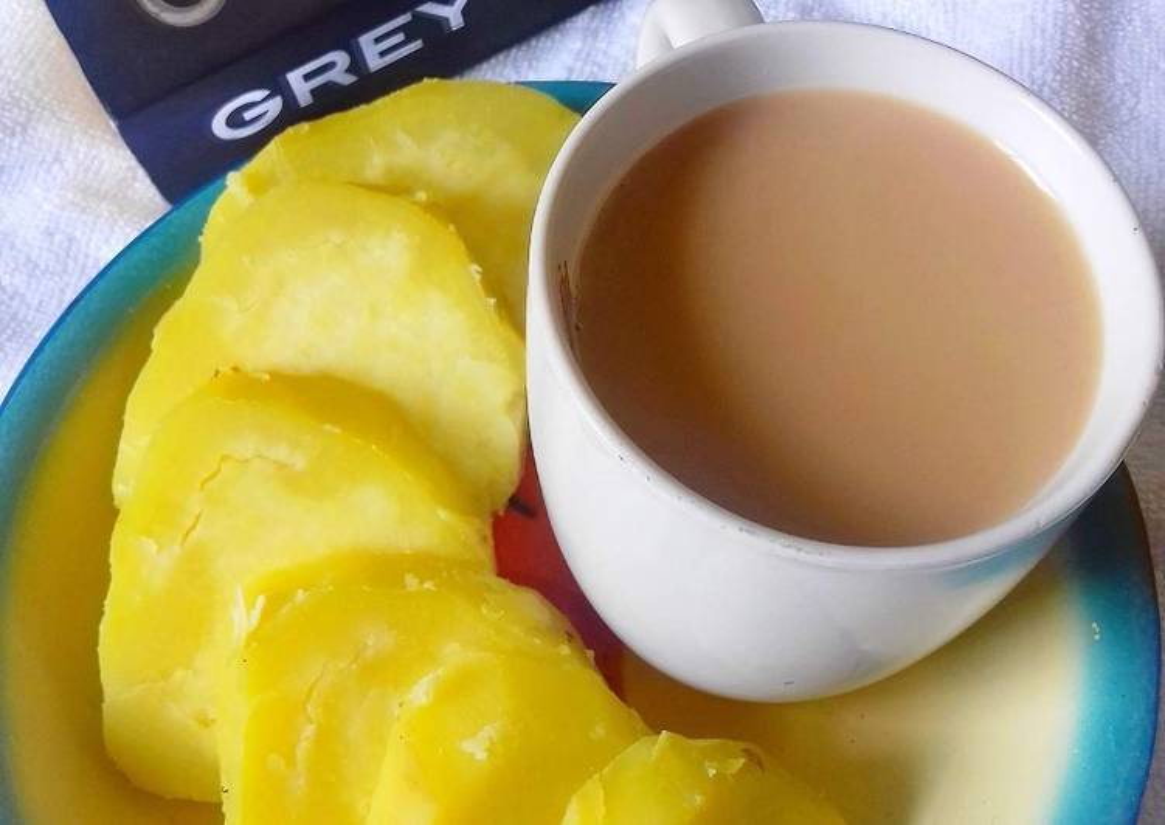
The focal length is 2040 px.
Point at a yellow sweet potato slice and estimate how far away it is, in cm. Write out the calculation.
Location: (245, 529)
Opposite edges: (106, 740), (379, 399)
Apparent span = √((379 − 106)² + (740 − 399)²) = 437 px
True span ≈ 6.4 cm
Distance from the camera = focal length × true span ÷ apparent span = 2040 × 6.4 ÷ 437 = 29.9 cm
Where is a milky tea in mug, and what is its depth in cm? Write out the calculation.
Location: (840, 318)
Opposite edges: (588, 239), (1091, 397)
Apparent span = √((1091 − 588)² + (397 − 239)²) = 527 px
True span ≈ 7.4 cm
Distance from the camera = focal length × true span ÷ apparent span = 2040 × 7.4 ÷ 527 = 28.6 cm
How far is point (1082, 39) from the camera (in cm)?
43.9
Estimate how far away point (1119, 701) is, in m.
0.299
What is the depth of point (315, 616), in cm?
28.6
